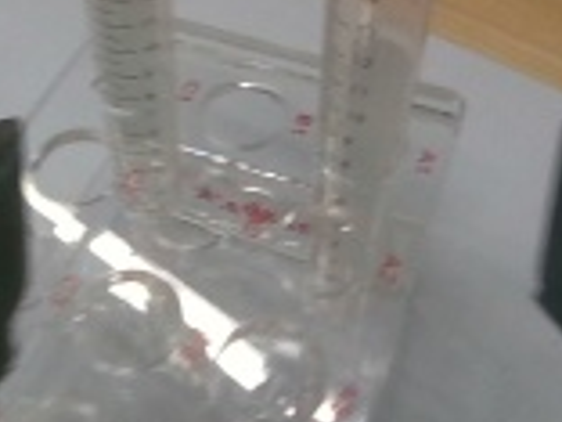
Q: So how far away from us is the spot at (408,384) in this picture in centimetres? Digits only.
A: 19.8
Q: So how far away from us is the spot at (232,174) in this picture in centimetres? Digits only.
A: 15.0
Q: So how far away from us is the spot at (513,214) in this picture in centimetres? Digits only.
A: 22.9
Q: So how far away from us is the spot at (434,283) in this picture in centimetres? Digits only.
A: 21.5
Q: So how far away from us is the spot at (538,315) in this picture in centimetres? Digits only.
A: 21.0
Q: So how far away from us is the spot at (117,102) in this picture in centimetres? Digits only.
A: 15.1
Q: depth from camera for the spot at (502,110)
Answer in centimetres. Digits only.
A: 25.2
